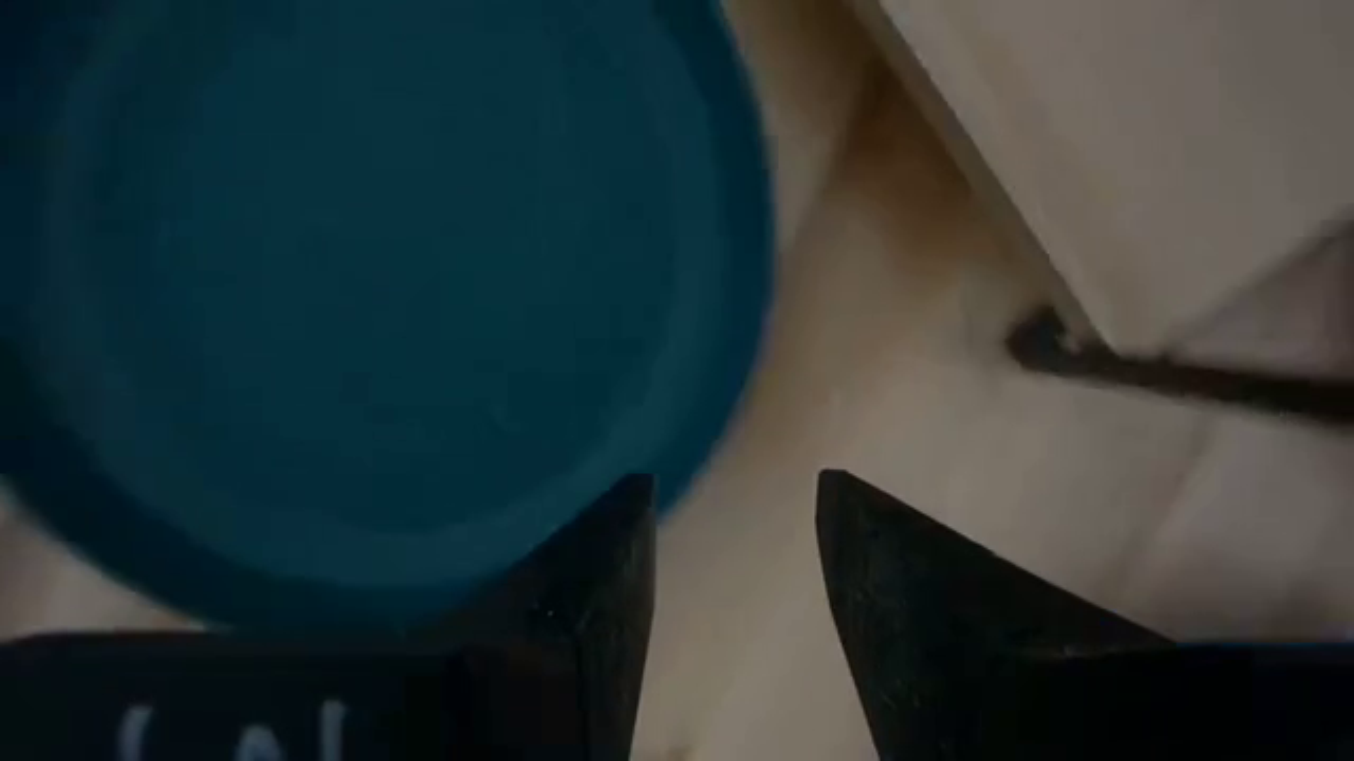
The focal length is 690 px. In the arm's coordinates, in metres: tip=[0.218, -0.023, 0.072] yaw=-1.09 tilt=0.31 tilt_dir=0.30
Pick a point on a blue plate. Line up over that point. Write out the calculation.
Blue plate: pixel (388, 218)
Spot straight below the gripper: (704, 445)
Error right in the picture: about -0.084 m
Error up in the picture: about 0.061 m
Picture right, in the arm's axes = (cos(yaw), sin(yaw)) = (cos(-1.09), sin(-1.09)) = (0.462, -0.887)
Picture up, in the arm's axes = (-sin(yaw), cos(yaw)) = (0.887, 0.462)
Move = error right * picture right + error up * picture up = -0.084 * (0.462, -0.887) + 0.061 * (0.887, 0.462) = (0.015, 0.103) m
Target = tip + move = (0.218, -0.023) + (0.015, 0.103) = (0.233, 0.080) m
Length of the move = sqrt(0.015^2 + 0.103^2) = 0.104 m
Lined up already (within 0.02 m)? 0.104 >= 0.02, so no
